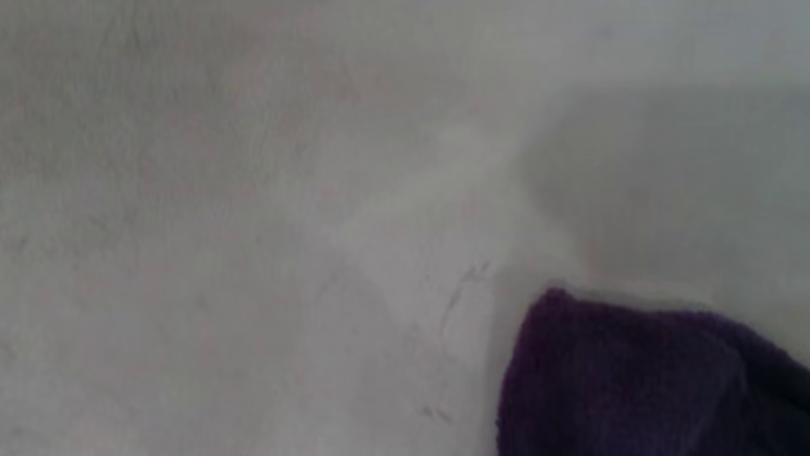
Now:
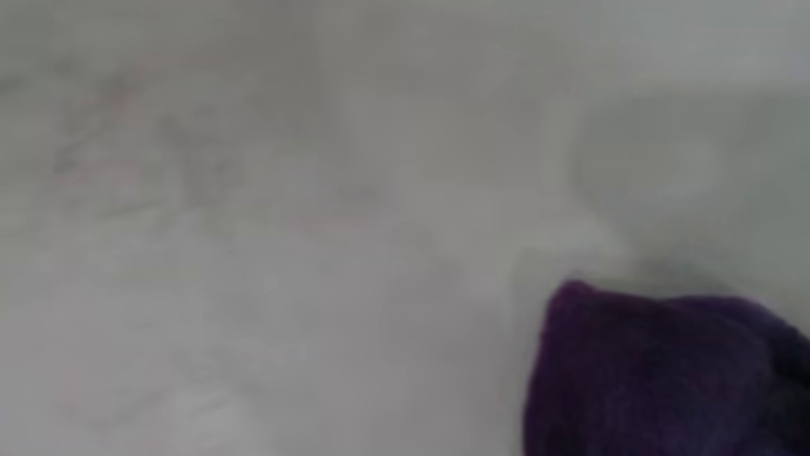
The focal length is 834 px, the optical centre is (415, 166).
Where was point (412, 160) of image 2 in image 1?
[193, 176]
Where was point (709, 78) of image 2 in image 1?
[486, 62]
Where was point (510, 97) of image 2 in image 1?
[289, 102]
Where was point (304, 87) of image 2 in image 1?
[73, 114]
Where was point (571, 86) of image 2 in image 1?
[350, 84]
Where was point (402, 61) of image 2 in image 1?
[174, 77]
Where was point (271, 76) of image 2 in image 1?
[36, 107]
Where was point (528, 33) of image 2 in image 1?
[302, 37]
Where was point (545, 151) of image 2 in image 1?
[329, 151]
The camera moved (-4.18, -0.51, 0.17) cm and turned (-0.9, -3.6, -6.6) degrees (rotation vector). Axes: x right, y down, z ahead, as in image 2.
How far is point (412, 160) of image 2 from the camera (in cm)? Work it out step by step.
Same point in image 1: (193, 176)
Lens distortion: small
Corrected for the turn = (193, 176) rotated by (0.9, 3.6, 6.6) degrees = (249, 141)
Parallax in x = 249 - 412 = -163 px
Pixels from centre = 249 - 415 = -166 px
Depth = (focal length * move right - pixels from centre * move ahead) / parallax = (834 * (-4.18) - (-166) * 0.17) / (-163) = (-3486.12 - (-28.22)) / (-163) = -3457.9 / (-163) = 21.2 cm
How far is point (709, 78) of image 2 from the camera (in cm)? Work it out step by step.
Same point in image 1: (486, 62)
Lens distortion: small
Corrected for the turn = (486, 62) rotated by (0.9, 3.6, 6.6) degrees = (552, 60)
Parallax in x = 552 - 709 = -157 px
Pixels from centre = 552 - 415 = 137 px
Depth = (focal length * move right - pixels from centre * move ahead) / parallax = (834 * (-4.18) - 137 * 0.17) / (-157) = (-3486.12 - 23.29) / (-157) = -3509.41 / (-157) = 22.4 cm
